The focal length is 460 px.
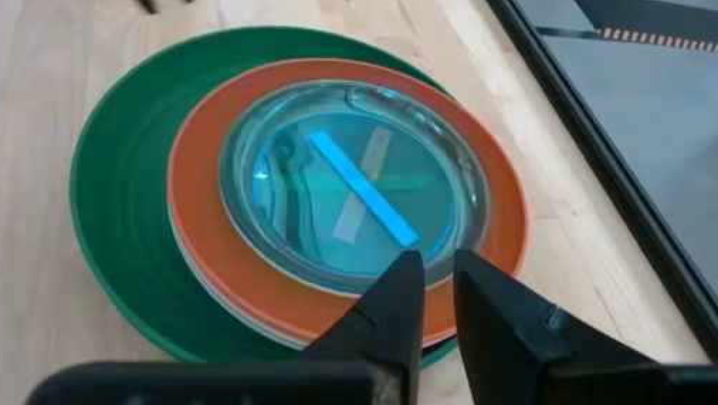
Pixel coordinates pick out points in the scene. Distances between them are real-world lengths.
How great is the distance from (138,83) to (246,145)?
78 millimetres

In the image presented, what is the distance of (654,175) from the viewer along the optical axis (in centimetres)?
169.3

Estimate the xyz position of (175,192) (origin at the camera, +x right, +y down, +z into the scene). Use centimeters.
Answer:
(-8.7, -0.5, 22.6)

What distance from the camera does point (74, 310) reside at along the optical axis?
0.245 metres

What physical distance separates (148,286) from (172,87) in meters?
0.135

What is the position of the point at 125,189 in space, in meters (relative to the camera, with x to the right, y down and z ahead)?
(-0.126, -0.007, 0.258)

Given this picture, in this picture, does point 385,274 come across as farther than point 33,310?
No

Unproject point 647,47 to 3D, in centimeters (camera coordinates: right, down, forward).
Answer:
(149.0, -79.8, 224.1)

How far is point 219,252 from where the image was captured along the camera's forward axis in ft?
0.713

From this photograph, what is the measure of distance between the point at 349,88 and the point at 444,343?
0.580 ft

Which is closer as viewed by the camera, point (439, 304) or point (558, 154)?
point (439, 304)

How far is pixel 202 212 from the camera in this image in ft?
0.749

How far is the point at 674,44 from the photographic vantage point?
232.4cm

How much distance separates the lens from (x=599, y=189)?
0.380 m

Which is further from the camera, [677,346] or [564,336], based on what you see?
[677,346]

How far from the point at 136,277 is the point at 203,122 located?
0.088 meters

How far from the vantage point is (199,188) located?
0.237m

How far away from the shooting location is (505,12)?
1.607 feet

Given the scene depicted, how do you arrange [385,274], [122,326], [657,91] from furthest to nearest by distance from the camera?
[657,91] > [122,326] > [385,274]

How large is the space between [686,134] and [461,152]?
2.113m

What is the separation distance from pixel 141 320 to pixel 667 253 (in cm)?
35.1

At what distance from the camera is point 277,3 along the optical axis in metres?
0.431

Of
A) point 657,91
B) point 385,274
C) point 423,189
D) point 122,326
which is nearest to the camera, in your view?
point 385,274
